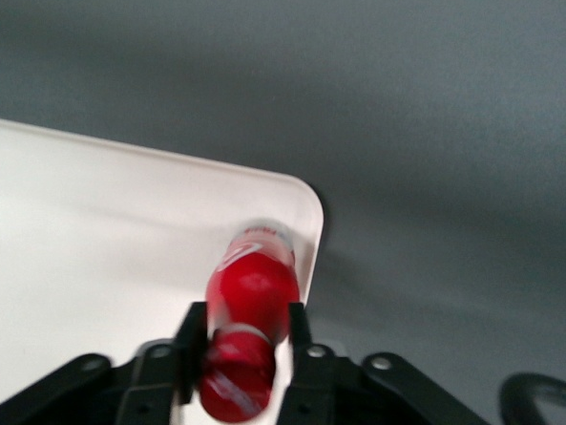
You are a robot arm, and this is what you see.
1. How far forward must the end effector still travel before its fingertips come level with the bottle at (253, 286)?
The axial distance from the jaws to the bottle at (253, 286) is 0.024 meters.
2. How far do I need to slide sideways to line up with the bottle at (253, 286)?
I need to move sideways to line up with the bottle at (253, 286), and the move is 0.004 meters to the right.
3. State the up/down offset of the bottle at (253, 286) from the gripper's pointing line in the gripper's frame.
In the wrist camera image, the vertical offset of the bottle at (253, 286) from the gripper's pointing line is 0.007 meters up.
